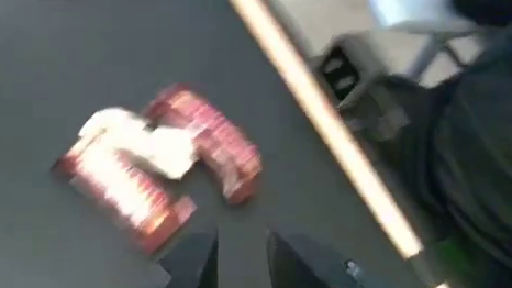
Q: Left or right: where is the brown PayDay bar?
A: left
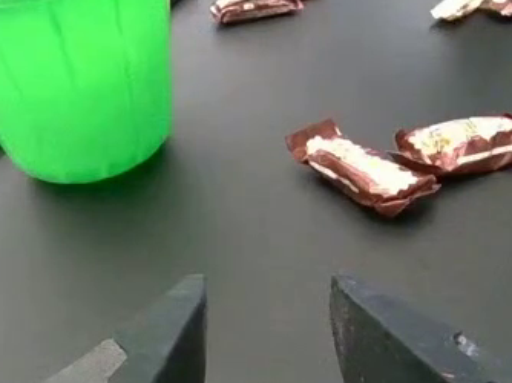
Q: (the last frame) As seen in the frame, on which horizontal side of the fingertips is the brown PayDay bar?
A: right
